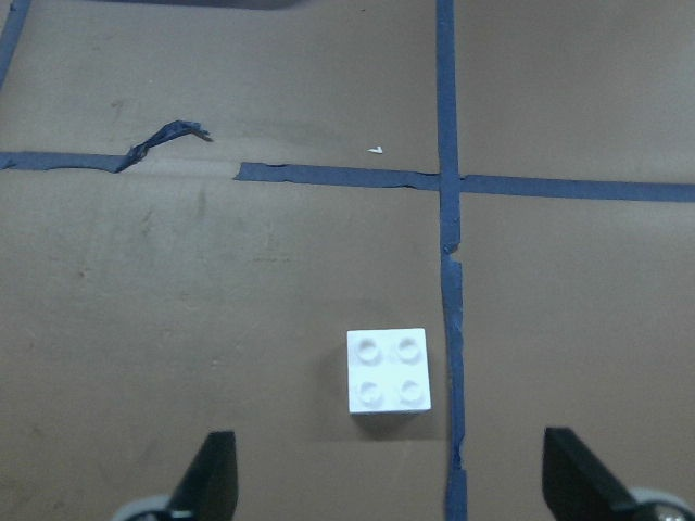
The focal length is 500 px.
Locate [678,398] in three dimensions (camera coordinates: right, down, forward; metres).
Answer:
(0.141, 0.062, 0.217)

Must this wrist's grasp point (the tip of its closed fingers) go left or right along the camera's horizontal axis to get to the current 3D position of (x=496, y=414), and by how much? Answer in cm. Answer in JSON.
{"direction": "right", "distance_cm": 5.0}

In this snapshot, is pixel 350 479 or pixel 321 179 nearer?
pixel 350 479

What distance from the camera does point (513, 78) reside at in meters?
0.271

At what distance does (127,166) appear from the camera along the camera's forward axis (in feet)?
0.815

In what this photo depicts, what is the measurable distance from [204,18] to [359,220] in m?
0.150

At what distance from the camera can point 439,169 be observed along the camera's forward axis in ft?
0.826

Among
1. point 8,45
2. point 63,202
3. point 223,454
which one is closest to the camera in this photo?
point 223,454

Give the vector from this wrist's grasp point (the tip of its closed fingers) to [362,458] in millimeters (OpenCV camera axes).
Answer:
(-7, 23, 47)

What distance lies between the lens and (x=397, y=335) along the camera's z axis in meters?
0.201

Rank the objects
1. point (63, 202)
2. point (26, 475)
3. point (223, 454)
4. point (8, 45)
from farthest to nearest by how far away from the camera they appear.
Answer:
point (8, 45) → point (63, 202) → point (26, 475) → point (223, 454)

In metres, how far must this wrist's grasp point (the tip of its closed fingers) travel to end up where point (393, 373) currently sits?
0.040

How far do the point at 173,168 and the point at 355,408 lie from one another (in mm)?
148

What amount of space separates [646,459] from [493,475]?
0.065 meters

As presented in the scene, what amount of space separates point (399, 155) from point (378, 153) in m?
0.010

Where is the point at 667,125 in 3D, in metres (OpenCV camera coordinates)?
(0.165, -0.070, 0.264)

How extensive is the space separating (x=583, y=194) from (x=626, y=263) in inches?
1.52

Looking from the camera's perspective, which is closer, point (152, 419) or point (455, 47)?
point (152, 419)

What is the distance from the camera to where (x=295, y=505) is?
20.0 centimetres

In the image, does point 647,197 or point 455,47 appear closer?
point 647,197

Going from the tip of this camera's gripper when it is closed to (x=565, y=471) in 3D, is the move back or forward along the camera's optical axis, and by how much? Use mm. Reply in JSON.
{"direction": "back", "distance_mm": 29}

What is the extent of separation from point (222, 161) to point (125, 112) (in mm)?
60

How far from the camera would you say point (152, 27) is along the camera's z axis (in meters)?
0.278

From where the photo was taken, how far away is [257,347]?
221mm

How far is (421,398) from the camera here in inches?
7.61

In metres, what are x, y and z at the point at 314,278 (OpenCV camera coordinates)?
(-0.018, 0.010, 0.232)

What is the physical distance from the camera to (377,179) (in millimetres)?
249
